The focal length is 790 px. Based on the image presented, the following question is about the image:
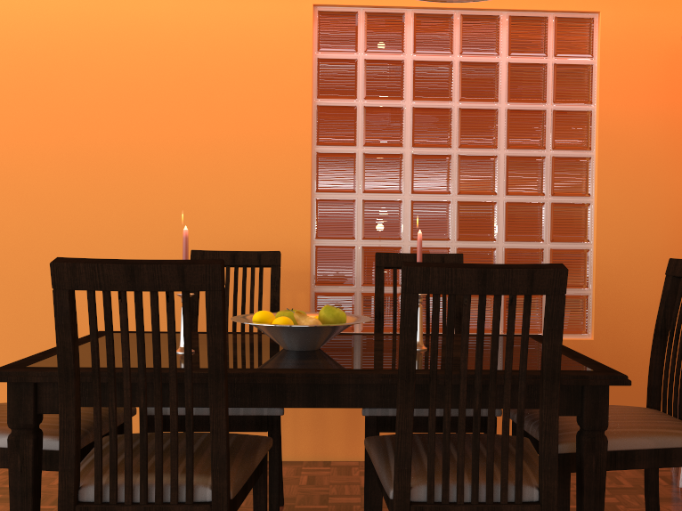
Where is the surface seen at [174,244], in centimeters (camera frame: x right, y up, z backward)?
(-62, 4, -298)

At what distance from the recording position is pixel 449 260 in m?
2.48

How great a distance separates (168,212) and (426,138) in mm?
1007

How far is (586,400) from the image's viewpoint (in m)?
1.57

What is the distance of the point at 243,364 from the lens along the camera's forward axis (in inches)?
64.7

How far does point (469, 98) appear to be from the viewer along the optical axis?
298 centimetres

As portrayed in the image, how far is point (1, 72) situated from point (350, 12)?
130 cm

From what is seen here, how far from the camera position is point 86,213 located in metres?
2.98

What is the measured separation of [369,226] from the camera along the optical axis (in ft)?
9.82

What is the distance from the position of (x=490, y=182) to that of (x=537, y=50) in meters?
0.53

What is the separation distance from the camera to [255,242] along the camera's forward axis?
2.98 meters

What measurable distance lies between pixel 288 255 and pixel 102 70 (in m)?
0.96

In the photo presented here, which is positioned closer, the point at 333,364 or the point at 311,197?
the point at 333,364

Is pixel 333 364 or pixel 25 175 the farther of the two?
pixel 25 175

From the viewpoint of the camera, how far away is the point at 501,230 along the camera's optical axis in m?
3.00

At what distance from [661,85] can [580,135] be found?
14.1 inches

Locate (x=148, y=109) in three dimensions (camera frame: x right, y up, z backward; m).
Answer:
(-0.71, 0.54, -2.97)

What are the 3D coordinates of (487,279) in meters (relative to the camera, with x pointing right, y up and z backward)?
(0.24, -0.04, -1.30)

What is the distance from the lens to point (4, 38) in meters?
2.97

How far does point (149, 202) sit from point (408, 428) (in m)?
1.88

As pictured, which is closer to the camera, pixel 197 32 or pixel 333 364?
pixel 333 364
